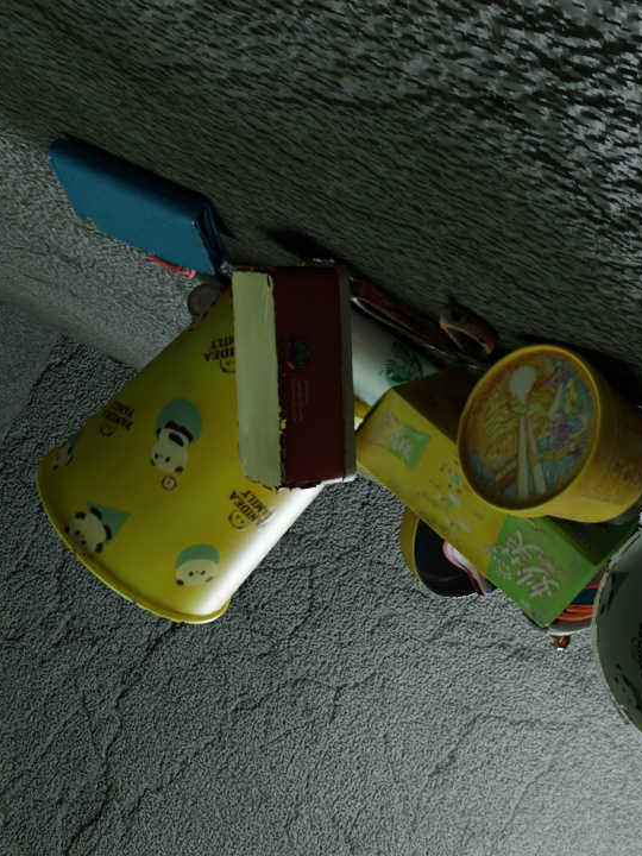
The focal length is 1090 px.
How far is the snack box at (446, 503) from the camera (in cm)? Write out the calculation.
Edges: (382, 396), (588, 585)
Physical size ≈ 22.5 cm
Size in the image = √((588 - 382)² + (585 - 396)²) = 280 px
Distance from the camera = focal length × physical size / size in the image = 1090 × 22.5 / 280 = 87.6 cm
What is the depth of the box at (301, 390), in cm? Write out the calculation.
Edges: (290, 265), (298, 490)
Physical size ≈ 17.0 cm
Size in the image = √((298 - 290)² + (490 - 265)²) = 225 px
Distance from the camera = focal length × physical size / size in the image = 1090 × 17.0 / 225 = 82.4 cm
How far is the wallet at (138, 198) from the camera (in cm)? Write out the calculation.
Edges: (53, 169), (224, 246)
Physical size ≈ 14.9 cm
Size in the image = √((224 - 53)² + (246 - 169)²) = 188 px
Distance from the camera = focal length × physical size / size in the image = 1090 × 14.9 / 188 = 86.4 cm
